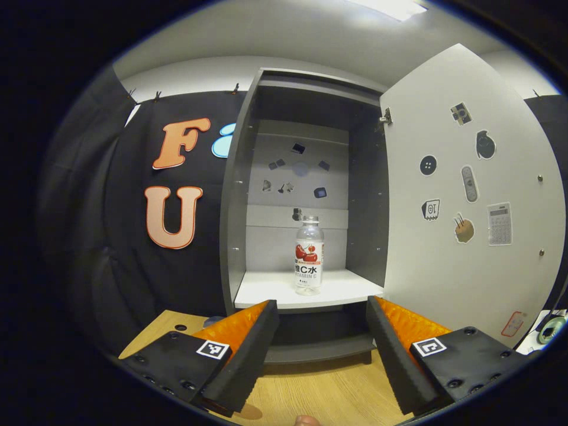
Tell me how far into the scene the spot at pixel (383, 314) sits, measured from the camera. Tell me briefly.
=> Maybe 0.101 m.
Compare the depth of the bottle at (309, 255) and the spot at pixel (281, 122). Which is farther? Answer in a sentence.
=> I think the spot at pixel (281, 122).
Where along the depth axis is the spot at pixel (350, 143), counting from the camera? Answer in a sentence.
=> It's roughly 0.683 m from the lens.
Does the cabinet door at (468, 195) fall at a range of less than 0.07 m from the camera? Reply YES or NO.
=> NO.
